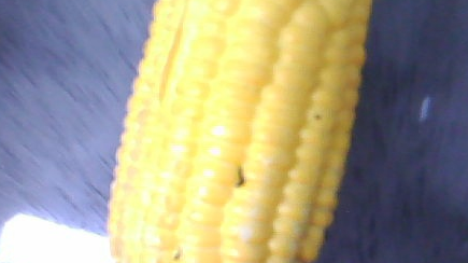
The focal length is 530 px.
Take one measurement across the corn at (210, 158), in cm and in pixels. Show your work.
Actual size ≈ 4.4 cm
Opposite edges: (122, 142), (339, 183)
Size in pixels = √((339 - 122)² + (183 - 142)²) = 221 px
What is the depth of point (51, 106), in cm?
21.1
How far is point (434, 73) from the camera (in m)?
0.173
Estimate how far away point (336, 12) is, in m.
0.091
